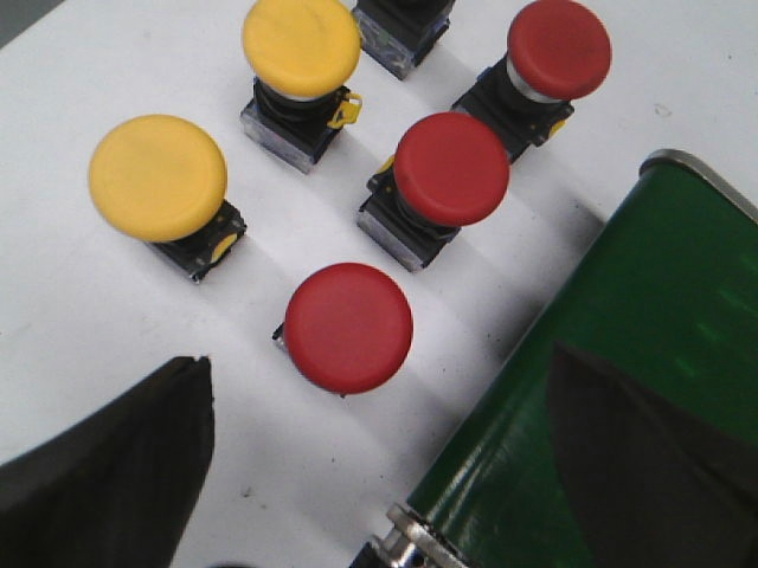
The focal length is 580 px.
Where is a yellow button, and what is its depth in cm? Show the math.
Pixel: (156, 168)
Endpoints: (157, 115), (157, 240)
Size in the image = 240 - 115 = 125 px
Real size ≈ 3.7 cm
Distance from the camera = focal length * real size / size in the image = 580 * 3.7 / 125 = 17.2 cm
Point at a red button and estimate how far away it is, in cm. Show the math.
Pixel: (348, 322)
Endpoints: (303, 282), (393, 373)
Size in the image = sqrt((393 - 303)^2 + (373 - 282)^2) = 128 px
Real size ≈ 3.7 cm
Distance from the camera = focal length * real size / size in the image = 580 * 3.7 / 128 = 16.8 cm
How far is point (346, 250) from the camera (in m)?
0.250
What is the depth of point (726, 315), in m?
0.197
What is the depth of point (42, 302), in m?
0.225
